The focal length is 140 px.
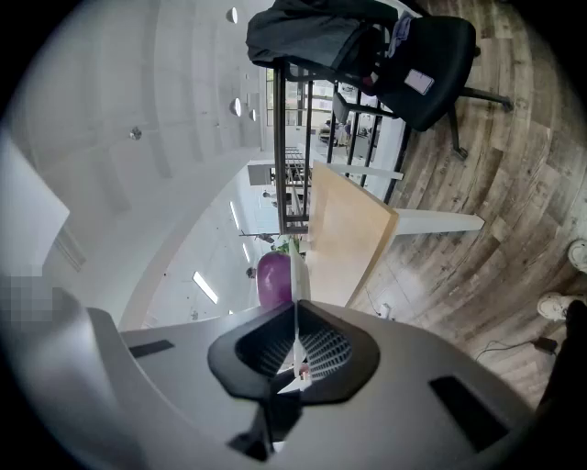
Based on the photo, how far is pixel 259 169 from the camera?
513.7 cm

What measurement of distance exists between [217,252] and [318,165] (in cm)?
522.1

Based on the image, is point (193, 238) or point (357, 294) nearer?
point (357, 294)

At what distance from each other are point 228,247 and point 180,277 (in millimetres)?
3214

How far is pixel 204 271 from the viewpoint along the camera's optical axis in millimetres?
3781

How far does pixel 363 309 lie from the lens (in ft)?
4.865

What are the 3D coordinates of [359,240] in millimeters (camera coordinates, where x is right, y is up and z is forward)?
(176, -14, 359)

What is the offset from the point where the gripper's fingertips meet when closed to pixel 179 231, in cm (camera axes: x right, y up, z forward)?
(-122.5, 8.5, 111.3)

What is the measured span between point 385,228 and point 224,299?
606.3 cm

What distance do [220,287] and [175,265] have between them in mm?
2497

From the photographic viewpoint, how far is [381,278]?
3.980 ft

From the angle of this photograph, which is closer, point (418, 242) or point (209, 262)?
point (418, 242)

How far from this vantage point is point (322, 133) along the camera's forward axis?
634.1 cm

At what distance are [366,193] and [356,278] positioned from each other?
24.7 centimetres

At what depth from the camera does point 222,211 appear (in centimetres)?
531.3

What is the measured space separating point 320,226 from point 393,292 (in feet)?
3.115

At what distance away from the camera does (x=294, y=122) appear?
6.372m

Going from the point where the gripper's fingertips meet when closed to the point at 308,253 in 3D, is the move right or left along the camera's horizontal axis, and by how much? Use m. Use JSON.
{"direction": "right", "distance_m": 0.120}

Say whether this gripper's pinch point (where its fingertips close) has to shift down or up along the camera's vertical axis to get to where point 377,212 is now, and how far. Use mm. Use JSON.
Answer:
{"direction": "up", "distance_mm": 101}

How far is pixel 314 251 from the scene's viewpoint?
0.974 meters

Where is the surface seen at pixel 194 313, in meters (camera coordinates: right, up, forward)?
(-1.889, -1.477, 2.061)

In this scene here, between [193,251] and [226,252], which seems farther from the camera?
[226,252]

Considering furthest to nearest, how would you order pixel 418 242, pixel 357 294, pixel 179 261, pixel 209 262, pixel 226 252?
pixel 226 252, pixel 209 262, pixel 179 261, pixel 418 242, pixel 357 294

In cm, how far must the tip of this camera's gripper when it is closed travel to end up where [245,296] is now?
755.0

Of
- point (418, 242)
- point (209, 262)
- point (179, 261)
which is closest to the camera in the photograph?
point (418, 242)

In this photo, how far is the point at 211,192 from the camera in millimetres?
2091

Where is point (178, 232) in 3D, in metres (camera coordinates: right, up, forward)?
(-1.228, 0.022, 1.201)
